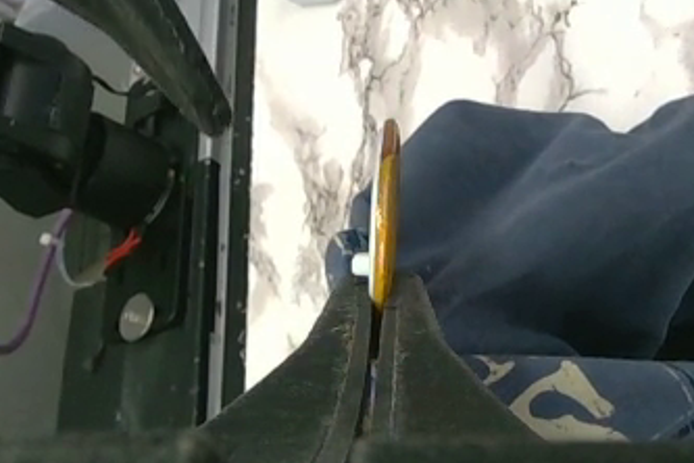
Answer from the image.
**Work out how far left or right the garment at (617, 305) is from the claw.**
Something like 55 millimetres to the right.

